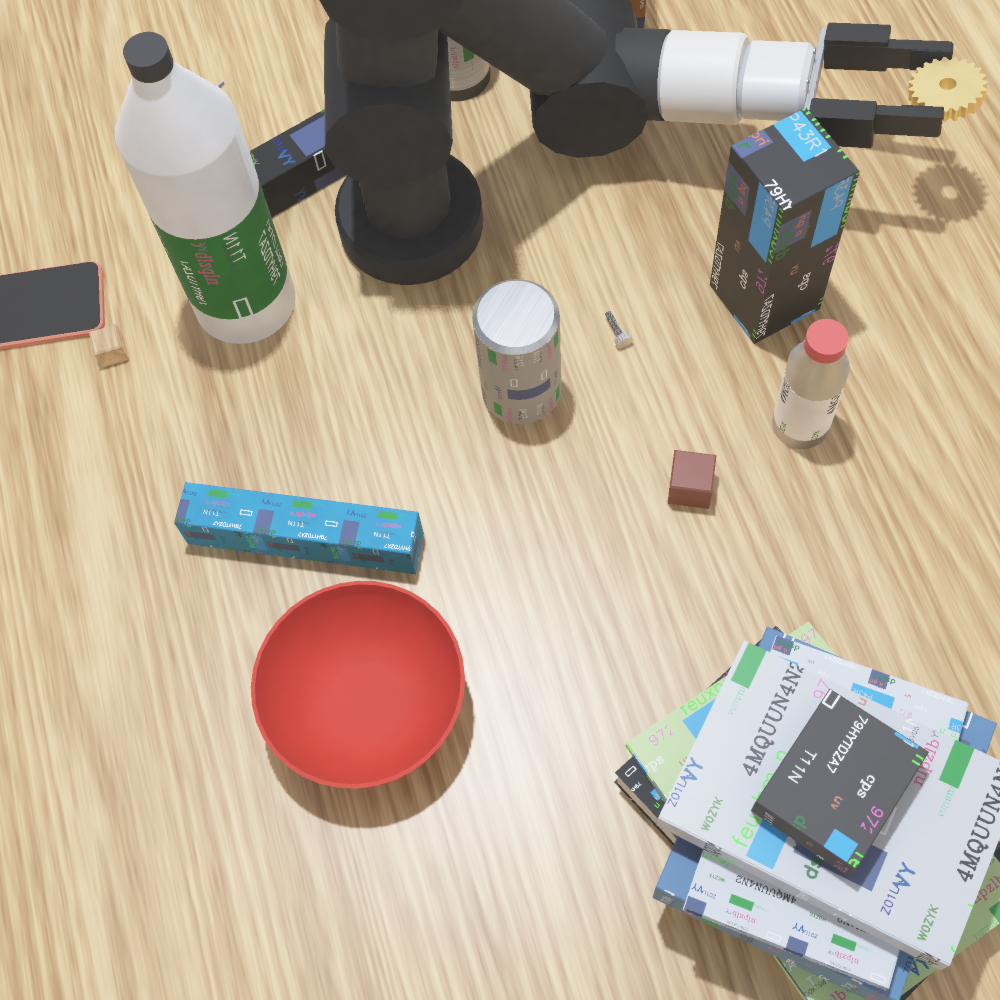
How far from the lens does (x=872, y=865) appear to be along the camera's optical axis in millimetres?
894

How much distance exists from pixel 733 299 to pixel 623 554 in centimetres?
23.9

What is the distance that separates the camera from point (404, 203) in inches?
45.83

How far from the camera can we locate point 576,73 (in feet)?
3.735

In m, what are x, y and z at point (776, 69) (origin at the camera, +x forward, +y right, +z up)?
(1.140, 0.221, 0.344)

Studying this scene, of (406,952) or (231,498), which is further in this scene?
(231,498)

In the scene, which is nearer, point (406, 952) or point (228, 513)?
point (406, 952)

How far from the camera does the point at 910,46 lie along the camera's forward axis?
1.143 meters

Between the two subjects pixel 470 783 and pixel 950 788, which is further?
pixel 470 783

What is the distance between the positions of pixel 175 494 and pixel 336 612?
18.6cm

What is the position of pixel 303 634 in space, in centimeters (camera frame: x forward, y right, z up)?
(107.2, -14.8, -10.1)

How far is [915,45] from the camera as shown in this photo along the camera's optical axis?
114.3 centimetres

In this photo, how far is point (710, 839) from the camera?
906 millimetres

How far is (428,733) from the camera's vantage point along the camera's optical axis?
1049mm

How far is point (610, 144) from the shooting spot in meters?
1.220

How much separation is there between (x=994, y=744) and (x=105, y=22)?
1030mm

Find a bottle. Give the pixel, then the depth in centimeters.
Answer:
(812, 386), 105.8 centimeters

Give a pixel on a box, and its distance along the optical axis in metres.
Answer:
(781, 223), 1.032 metres

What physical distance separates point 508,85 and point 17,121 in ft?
1.500
